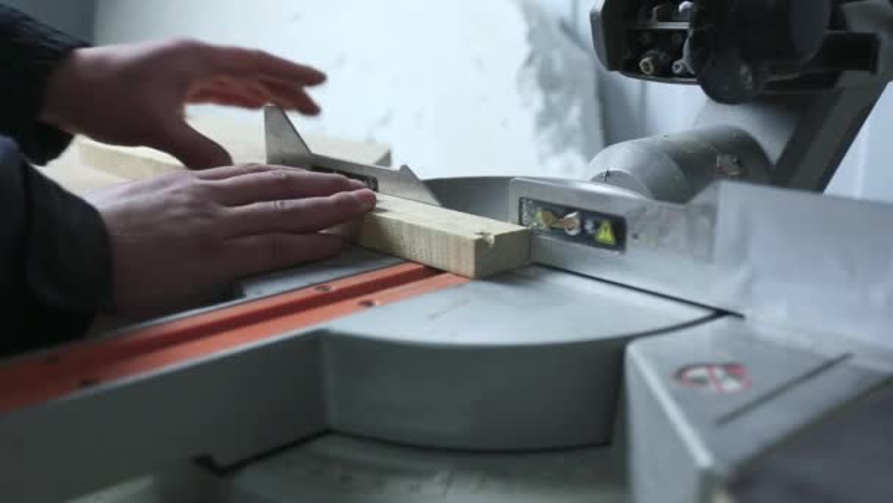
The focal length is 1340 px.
Report the point-to-point distance between the spot at column 884, row 156 and the wooden plank @ column 401, row 228. Reply in plain English.
Answer: That's roughly 0.595 metres.
What distance separates the wooden plank @ column 401, row 228 from the camera? Reply in plain English.
Answer: It's roughly 0.998 metres from the lens.
Ranking the spot at column 282, row 228 and the spot at column 9, row 415 by distance from the camera, which comes out farther? Reply in plain English.
Answer: That's the spot at column 282, row 228.
quick q: the spot at column 884, row 156 under 3 metres from the cam? Reply YES or NO.
Answer: YES.
Camera-to-spot at column 851, row 175 range? Reply in plain English.
Answer: 1.384 metres.
How much is the distance from the spot at column 282, row 228 to the spot at column 851, row 175? Reply in plain English.
Answer: Around 0.675 metres, point to point.
